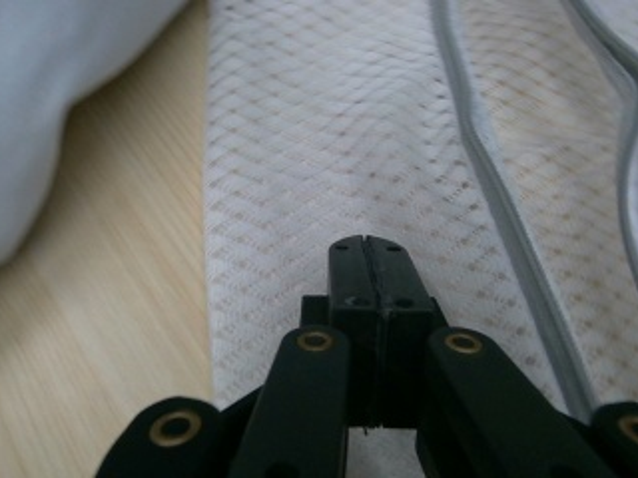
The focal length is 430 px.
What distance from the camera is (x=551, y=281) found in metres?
0.108

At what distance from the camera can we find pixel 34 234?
0.386 ft

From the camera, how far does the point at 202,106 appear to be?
0.135m

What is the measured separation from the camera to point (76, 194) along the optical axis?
0.123m

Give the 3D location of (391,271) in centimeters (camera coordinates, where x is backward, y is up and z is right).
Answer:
(-8.6, -0.7, 1.4)

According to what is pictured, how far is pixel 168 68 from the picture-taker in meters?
0.140

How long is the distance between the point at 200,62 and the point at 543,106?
11.1 cm

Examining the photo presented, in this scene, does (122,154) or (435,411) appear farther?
(122,154)

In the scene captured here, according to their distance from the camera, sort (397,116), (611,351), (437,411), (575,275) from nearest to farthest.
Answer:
(437,411) → (611,351) → (575,275) → (397,116)

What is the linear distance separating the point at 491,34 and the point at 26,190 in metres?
0.155

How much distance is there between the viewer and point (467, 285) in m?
0.097

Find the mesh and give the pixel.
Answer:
(318,128)

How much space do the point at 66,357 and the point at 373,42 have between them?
132 mm

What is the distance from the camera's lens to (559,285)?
0.107 metres

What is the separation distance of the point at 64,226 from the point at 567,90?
0.158m

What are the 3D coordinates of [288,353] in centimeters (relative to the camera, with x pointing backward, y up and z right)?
(-6.7, -1.8, -0.5)

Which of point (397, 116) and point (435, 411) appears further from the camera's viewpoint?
point (397, 116)

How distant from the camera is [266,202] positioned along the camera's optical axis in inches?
4.90
